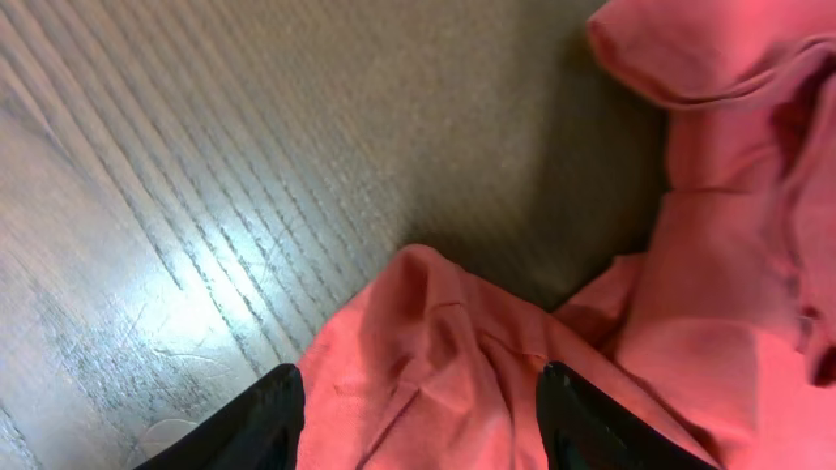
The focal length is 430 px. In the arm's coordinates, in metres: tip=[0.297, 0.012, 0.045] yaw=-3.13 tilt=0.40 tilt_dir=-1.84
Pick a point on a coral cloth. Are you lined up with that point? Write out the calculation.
Coral cloth: at (422, 363)
Where the gripper would land: (404, 337)
Gap right in the picture ≈ 0.005 m
Gap up in the picture ≈ -0.006 m
Picture right, in the arm's axes = (cos(yaw), sin(yaw)) = (cos(-3.13), sin(-3.13)) = (-1.000, -0.012)
Picture up, in the arm's axes = (-sin(yaw), cos(yaw)) = (0.012, -1.000)
Move = gap right × picture right + gap up × picture up = 0.005 × (-1.000, -0.012) + (-0.006) × (0.012, -1.000) = (-0.005, 0.006) m
Target = tip + move = (0.297, 0.012) + (-0.005, 0.006) = (0.292, 0.018) m
Distance to move = √((-0.005)² + 0.006²) = 0.008 m
Lined up (within 0.02 m)? 0.008 < 0.02, so yes
